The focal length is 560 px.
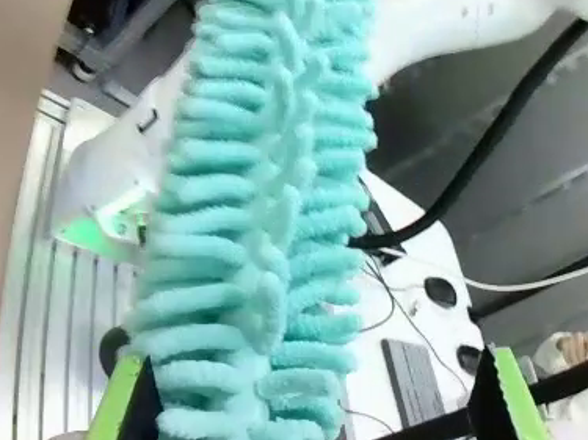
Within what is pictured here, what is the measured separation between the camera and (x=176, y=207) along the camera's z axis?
169mm

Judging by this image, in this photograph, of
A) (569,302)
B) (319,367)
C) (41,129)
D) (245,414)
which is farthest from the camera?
(569,302)

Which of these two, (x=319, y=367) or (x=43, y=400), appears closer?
(x=319, y=367)

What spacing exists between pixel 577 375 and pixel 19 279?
52.0 cm

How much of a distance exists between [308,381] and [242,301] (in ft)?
0.103

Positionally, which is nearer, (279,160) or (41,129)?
(279,160)

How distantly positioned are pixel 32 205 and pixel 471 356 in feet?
2.520

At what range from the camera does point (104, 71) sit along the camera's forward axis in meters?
2.258

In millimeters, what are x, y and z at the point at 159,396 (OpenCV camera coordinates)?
(-35, 46, 139)

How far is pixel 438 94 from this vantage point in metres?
2.554

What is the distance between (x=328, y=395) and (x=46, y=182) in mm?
549

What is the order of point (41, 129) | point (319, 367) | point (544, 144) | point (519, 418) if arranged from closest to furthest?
1. point (519, 418)
2. point (319, 367)
3. point (41, 129)
4. point (544, 144)

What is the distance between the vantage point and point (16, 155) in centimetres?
53.8

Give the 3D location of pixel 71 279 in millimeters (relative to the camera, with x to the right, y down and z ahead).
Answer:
(-247, 65, 593)

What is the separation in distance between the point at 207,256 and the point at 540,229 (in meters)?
2.207

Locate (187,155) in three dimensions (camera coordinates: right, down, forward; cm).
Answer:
(-3.3, -2.0, 17.4)

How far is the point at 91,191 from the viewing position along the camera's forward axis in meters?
0.549

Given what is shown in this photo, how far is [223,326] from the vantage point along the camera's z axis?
0.157 m

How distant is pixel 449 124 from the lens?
248.8cm

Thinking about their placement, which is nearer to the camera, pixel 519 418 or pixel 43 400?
pixel 519 418

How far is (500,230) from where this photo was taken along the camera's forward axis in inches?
87.83

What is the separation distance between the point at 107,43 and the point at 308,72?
90.79 inches

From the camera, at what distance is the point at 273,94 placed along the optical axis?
0.187m
